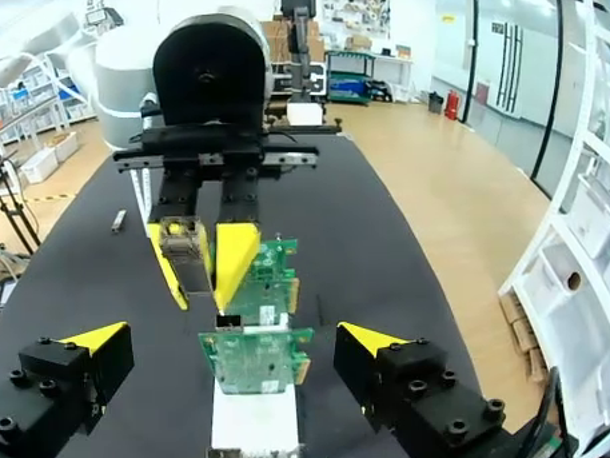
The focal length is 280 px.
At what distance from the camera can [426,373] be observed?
0.218ft

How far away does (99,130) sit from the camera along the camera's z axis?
10.084 ft

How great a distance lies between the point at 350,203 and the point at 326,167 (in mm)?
133

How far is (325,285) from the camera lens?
361mm

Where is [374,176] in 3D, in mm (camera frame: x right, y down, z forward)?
(149, -108, 581)

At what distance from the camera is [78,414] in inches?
1.79

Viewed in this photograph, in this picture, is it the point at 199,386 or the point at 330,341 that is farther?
the point at 330,341

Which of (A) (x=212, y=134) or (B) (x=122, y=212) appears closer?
(A) (x=212, y=134)

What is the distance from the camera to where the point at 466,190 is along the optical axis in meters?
2.068

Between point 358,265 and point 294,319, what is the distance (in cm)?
12.5

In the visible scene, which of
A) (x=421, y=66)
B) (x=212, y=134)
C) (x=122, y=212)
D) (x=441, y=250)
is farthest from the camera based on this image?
(x=421, y=66)

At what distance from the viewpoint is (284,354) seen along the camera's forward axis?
6.67 inches

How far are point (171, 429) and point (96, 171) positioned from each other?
25.84 inches

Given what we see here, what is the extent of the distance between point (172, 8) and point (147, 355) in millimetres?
4422

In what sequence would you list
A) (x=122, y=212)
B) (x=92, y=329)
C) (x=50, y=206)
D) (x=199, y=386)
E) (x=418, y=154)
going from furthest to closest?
(x=418, y=154), (x=50, y=206), (x=122, y=212), (x=92, y=329), (x=199, y=386)

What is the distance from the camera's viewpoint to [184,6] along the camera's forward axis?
2.789 m

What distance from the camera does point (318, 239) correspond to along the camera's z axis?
42.7 centimetres

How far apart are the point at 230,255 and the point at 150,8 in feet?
15.001

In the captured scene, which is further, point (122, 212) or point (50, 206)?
point (50, 206)

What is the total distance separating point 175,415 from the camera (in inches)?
8.33

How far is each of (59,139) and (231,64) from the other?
12.778ft

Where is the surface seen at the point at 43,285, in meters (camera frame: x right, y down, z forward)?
(-0.408, 0.094, 0.299)

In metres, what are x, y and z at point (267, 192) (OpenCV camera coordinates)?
(-0.068, -0.066, 0.513)
